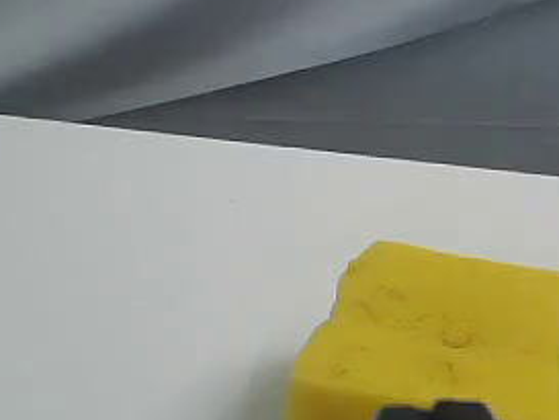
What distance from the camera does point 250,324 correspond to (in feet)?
1.629

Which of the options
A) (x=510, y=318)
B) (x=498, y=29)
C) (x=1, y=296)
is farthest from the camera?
(x=498, y=29)

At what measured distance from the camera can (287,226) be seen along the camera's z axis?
585 millimetres

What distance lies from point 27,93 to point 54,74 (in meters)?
0.038

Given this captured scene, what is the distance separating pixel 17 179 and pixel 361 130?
57.2cm

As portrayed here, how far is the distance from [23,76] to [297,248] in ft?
2.190

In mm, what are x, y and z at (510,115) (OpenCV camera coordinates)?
(257, -106, 1105)

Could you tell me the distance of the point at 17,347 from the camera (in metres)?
0.478

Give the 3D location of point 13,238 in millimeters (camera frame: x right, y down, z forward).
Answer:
(-139, 16, 562)

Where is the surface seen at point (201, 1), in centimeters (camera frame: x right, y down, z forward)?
(-7.9, -21.7, 108.3)

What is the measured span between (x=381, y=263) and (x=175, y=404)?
108mm

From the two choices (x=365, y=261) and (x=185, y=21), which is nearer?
(x=365, y=261)

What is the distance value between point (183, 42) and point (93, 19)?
0.093m

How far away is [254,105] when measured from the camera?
1.140 metres

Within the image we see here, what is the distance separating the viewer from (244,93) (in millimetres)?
1134

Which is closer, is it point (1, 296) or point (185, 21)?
point (1, 296)

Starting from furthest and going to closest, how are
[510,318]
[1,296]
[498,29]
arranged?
[498,29]
[1,296]
[510,318]

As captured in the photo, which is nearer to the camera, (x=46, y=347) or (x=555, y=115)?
(x=46, y=347)

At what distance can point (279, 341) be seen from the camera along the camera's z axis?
0.485 m

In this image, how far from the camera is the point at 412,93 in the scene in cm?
110.9

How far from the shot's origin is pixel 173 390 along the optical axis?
1.481 ft

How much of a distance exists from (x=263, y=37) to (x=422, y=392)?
784 millimetres

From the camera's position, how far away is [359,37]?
108.2cm
